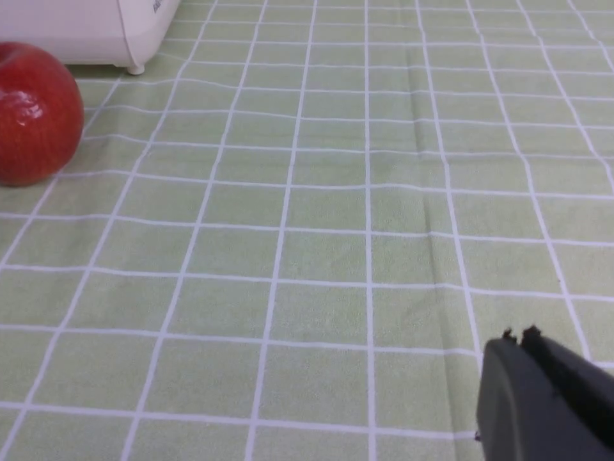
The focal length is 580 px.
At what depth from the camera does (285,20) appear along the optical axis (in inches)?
20.82

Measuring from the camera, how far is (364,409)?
238 mm

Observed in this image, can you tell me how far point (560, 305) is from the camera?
280mm

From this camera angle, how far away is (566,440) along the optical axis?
0.259 ft

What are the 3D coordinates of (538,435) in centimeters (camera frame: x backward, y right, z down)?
(-8.0, 3.2, 2.8)

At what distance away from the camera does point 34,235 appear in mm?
317

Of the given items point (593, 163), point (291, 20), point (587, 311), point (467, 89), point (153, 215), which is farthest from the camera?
point (291, 20)

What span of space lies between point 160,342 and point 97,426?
4.6 centimetres

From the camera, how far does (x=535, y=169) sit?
35.9 cm

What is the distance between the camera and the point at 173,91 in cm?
43.4

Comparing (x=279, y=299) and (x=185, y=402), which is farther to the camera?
(x=279, y=299)

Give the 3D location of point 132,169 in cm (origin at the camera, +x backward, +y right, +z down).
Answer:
(-36.0, -10.9, -3.8)

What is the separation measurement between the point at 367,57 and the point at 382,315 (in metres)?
0.27

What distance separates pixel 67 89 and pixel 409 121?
0.718ft

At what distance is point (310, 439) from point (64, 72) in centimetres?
24.9

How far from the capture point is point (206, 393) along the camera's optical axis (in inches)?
9.59

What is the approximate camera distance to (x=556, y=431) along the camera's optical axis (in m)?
0.08

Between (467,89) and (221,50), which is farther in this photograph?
(221,50)

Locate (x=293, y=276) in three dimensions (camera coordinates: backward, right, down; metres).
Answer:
(-0.294, -0.007, 0.024)

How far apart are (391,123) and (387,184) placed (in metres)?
0.07

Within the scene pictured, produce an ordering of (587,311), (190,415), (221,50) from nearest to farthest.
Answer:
1. (190,415)
2. (587,311)
3. (221,50)

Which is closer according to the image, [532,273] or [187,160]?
[532,273]

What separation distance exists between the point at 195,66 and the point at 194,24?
0.273 ft
